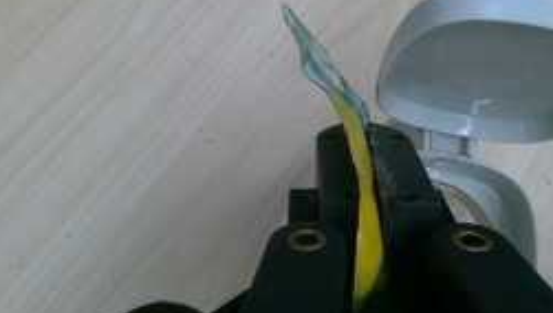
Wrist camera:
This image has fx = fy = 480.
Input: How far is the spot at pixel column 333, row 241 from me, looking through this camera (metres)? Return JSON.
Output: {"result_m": 0.073}
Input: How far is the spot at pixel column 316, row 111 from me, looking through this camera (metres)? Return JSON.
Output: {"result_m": 0.295}
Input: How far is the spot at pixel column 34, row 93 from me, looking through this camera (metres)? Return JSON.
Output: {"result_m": 0.295}
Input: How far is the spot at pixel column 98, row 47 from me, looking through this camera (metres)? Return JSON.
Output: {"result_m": 0.302}
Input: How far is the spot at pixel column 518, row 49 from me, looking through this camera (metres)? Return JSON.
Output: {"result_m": 0.135}
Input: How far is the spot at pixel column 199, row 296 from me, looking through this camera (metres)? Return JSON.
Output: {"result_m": 0.267}
